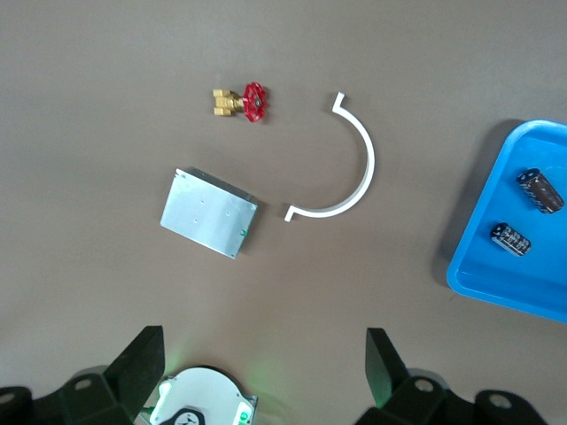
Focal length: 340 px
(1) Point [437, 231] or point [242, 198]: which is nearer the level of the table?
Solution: Point [437, 231]
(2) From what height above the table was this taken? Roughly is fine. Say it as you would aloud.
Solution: Fifty-one centimetres
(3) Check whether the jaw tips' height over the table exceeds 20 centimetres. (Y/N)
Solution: Y
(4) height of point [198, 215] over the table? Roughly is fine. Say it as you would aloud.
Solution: Four centimetres
